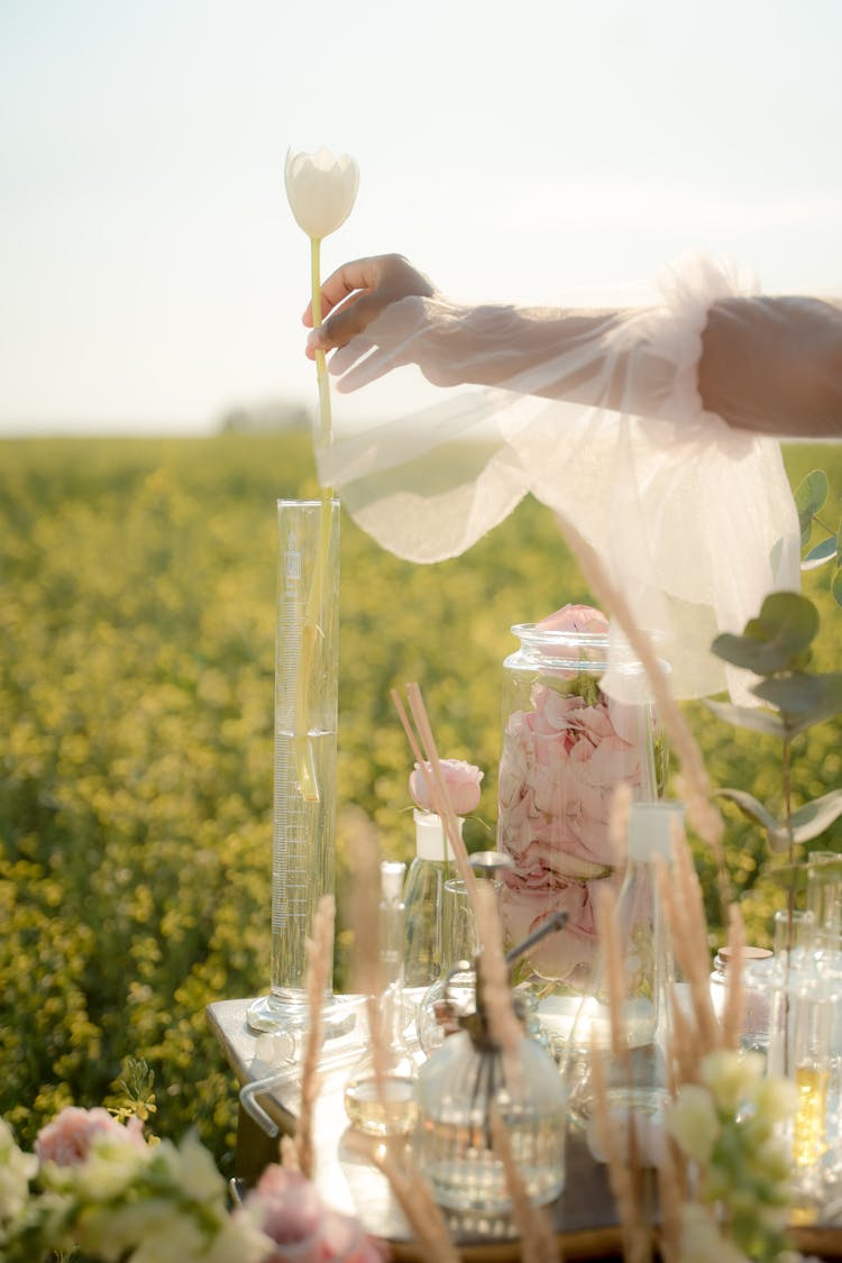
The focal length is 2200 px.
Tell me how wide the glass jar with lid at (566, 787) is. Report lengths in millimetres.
about 98 mm
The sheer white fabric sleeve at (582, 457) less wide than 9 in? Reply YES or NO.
NO
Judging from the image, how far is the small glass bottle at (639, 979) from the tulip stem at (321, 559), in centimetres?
about 33.8 cm
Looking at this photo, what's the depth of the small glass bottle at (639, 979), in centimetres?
about 131.4 cm
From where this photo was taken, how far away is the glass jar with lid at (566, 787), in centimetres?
about 133.9 cm
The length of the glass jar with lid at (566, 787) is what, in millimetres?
about 238 mm
